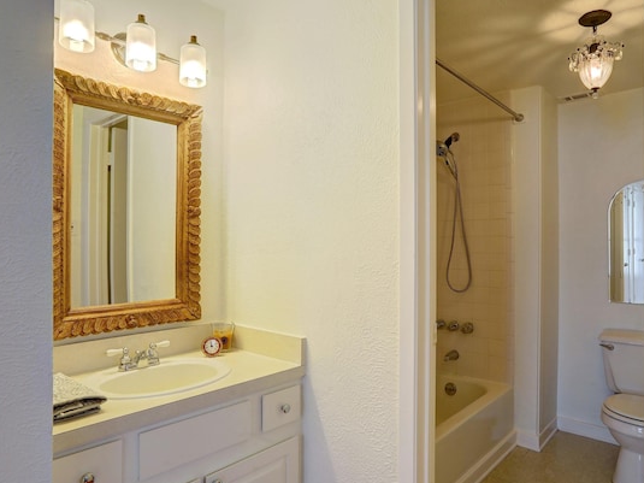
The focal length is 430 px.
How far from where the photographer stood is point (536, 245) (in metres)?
2.81

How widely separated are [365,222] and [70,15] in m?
1.27

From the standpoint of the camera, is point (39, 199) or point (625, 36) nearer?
point (39, 199)

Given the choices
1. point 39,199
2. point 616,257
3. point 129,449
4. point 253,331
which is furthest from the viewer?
point 616,257

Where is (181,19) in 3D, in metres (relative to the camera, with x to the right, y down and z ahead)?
(-0.64, -1.01, 2.02)

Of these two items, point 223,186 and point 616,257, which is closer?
point 223,186

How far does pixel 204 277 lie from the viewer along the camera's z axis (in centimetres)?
207

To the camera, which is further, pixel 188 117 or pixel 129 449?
pixel 188 117

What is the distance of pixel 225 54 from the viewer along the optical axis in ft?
7.07

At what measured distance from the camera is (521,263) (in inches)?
113

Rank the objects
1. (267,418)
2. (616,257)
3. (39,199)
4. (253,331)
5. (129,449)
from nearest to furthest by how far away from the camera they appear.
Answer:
1. (39,199)
2. (129,449)
3. (267,418)
4. (253,331)
5. (616,257)

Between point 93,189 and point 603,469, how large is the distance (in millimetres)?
3049

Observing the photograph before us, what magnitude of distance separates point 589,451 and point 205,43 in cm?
326

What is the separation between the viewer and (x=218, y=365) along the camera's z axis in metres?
1.76

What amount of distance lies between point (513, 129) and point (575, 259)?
1.01 m

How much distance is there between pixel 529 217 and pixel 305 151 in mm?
1809

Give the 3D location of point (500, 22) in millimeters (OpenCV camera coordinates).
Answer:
(824, -1012, 2001)

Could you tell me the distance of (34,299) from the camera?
0.53 meters

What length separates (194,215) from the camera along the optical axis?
6.63 ft

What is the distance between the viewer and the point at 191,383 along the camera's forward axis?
1.79 meters

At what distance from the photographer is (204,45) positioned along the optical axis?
2.09m

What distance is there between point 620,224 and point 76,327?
316 centimetres

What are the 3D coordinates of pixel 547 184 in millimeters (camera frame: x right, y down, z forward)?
(1513, -380, 2887)
